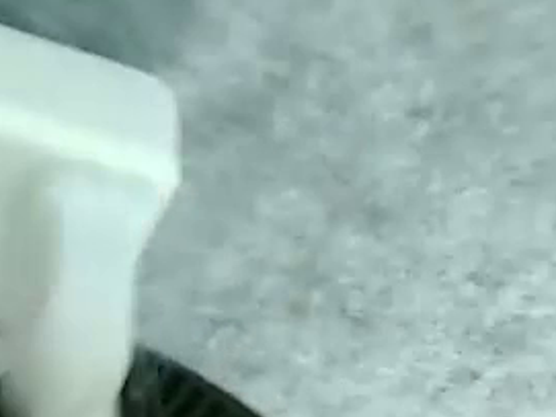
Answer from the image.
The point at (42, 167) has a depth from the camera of 10 centimetres.
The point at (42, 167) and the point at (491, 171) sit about 7 centimetres from each other.
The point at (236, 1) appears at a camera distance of 11 centimetres.
